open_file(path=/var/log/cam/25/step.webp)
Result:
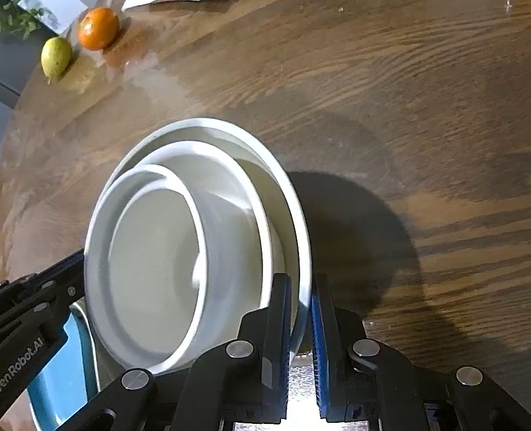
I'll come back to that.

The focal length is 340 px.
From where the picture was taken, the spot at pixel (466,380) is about 6.3cm away.
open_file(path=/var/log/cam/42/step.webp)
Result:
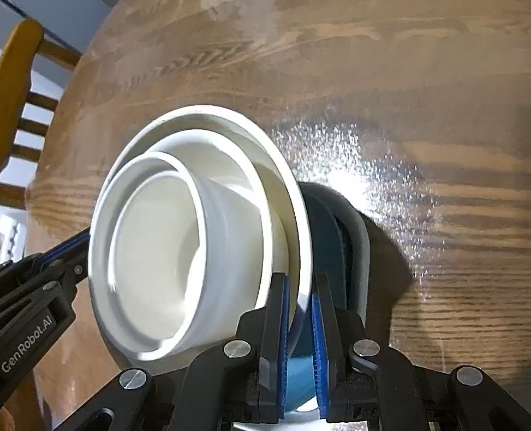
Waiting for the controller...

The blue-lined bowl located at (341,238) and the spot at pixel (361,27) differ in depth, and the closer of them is the blue-lined bowl located at (341,238).
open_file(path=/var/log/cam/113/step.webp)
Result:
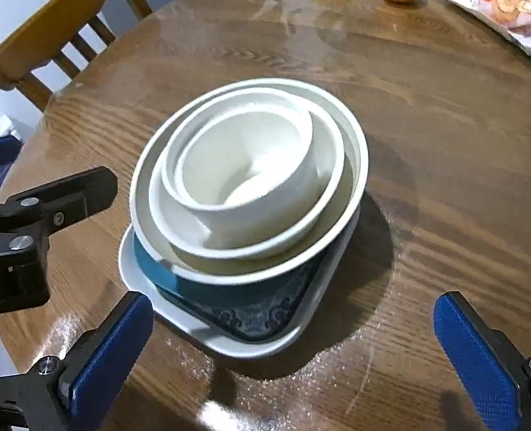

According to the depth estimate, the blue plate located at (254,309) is 20.5cm from the camera.
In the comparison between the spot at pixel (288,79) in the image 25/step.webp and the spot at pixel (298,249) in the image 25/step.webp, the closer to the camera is the spot at pixel (298,249) in the image 25/step.webp.
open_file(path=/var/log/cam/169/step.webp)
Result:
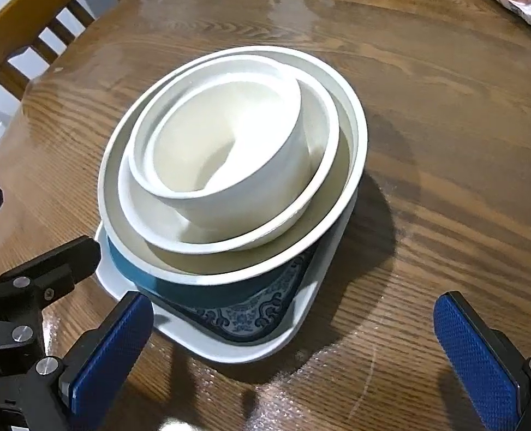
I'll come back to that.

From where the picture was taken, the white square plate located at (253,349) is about 15.9cm away.
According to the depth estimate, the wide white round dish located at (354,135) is 14.9cm from the camera.
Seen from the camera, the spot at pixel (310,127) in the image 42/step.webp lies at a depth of 22.8cm.
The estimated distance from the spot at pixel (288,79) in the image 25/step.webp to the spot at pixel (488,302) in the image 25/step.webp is 18.8cm.
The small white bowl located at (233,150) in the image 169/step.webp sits 18.6cm from the camera.
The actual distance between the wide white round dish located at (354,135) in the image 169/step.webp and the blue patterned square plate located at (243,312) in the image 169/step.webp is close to 11.0cm.
